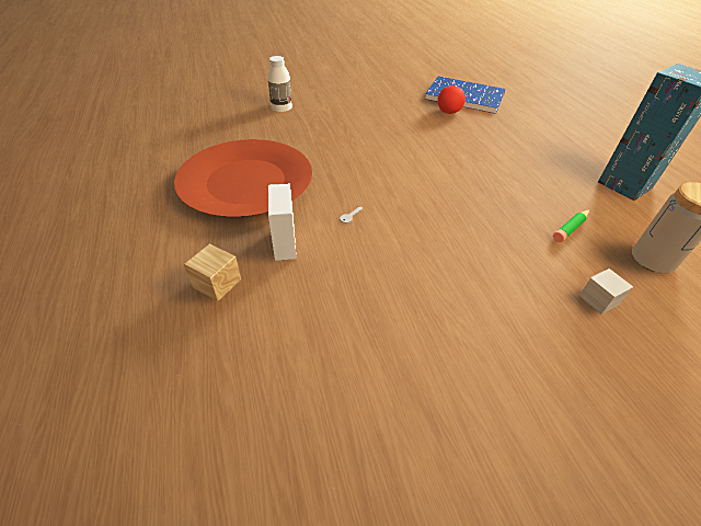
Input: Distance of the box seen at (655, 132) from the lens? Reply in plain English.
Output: Close to 67.2 centimeters.
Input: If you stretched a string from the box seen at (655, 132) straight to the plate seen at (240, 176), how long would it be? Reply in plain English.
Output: Roughly 70.8 centimeters.
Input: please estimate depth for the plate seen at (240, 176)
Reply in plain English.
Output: Depth: 75.8 centimeters.
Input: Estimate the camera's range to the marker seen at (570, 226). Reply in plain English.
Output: Roughly 66.2 centimeters from the viewpoint.
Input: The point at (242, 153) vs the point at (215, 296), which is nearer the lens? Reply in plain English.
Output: The point at (215, 296) sits closer.
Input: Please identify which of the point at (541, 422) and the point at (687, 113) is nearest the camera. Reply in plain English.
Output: The point at (541, 422) is nearer.
